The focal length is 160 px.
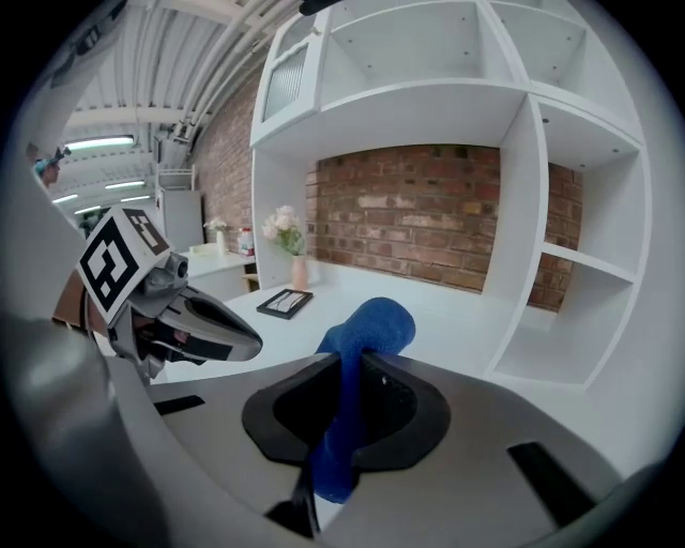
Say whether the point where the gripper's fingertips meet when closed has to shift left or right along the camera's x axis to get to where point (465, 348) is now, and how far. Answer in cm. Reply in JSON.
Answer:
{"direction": "right", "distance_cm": 26.7}

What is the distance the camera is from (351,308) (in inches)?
18.40

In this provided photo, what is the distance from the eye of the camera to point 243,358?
0.446 feet

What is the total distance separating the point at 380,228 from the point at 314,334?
0.428 meters

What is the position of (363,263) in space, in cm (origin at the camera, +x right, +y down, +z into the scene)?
(5.4, -3.7, 65.4)

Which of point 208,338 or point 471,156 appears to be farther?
point 471,156

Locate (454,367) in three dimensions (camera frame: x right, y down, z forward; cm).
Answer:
(20.1, 18.3, 25.4)

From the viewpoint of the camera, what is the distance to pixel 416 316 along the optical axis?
43.4 centimetres

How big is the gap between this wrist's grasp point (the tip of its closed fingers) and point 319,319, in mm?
317

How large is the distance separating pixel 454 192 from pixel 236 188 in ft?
4.917

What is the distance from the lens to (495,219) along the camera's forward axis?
379 millimetres

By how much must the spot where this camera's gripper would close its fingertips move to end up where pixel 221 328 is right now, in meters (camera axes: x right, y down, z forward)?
(-0.115, -0.001, 0.018)

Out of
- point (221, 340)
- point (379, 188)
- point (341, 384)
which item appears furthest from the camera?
point (379, 188)

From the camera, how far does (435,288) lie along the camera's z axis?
0.457 metres

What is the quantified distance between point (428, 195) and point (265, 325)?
60.9 centimetres

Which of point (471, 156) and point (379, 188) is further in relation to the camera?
point (379, 188)

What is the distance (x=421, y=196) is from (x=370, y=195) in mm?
182

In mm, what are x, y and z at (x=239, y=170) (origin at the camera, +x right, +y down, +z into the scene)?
(-885, -817, 1018)

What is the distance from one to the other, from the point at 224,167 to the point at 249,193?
0.692m

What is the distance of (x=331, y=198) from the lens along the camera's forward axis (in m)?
0.655

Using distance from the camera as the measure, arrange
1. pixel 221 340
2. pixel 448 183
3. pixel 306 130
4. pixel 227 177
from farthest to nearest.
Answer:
pixel 227 177
pixel 448 183
pixel 306 130
pixel 221 340

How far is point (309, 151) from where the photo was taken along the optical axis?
1.572ft

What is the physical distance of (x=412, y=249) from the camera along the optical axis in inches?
21.25

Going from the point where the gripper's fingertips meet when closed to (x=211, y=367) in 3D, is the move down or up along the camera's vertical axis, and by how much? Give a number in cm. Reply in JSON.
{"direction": "down", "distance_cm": 12.2}

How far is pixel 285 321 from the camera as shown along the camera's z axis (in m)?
0.389

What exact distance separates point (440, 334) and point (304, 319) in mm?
347

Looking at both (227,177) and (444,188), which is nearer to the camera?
(444,188)
